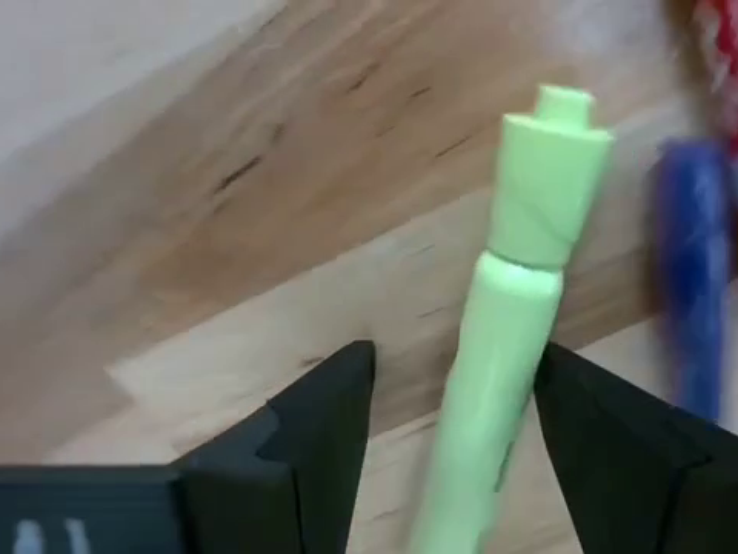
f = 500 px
the light green marker seen at (511,310) depth estimate - 0.09 metres
Euclidean the spot at pixel (403,165)–the light green marker seen at (511,310) - 0.03 metres
distance camera to the spot at pixel (80,436) - 0.12 metres
